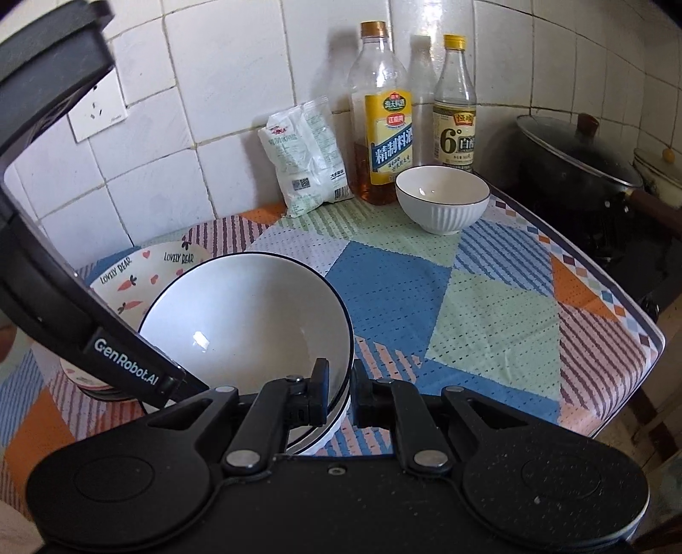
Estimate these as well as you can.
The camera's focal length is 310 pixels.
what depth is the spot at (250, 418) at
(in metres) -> Estimated at 0.073 metres.
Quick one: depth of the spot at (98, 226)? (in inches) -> Around 14.7 inches.
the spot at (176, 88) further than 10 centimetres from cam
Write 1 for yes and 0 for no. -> 1
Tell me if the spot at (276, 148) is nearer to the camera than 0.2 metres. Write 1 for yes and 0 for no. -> 0
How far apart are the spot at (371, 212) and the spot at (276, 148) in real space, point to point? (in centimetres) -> ~14.7 centimetres
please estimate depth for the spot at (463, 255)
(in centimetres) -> That's 32.5 centimetres.
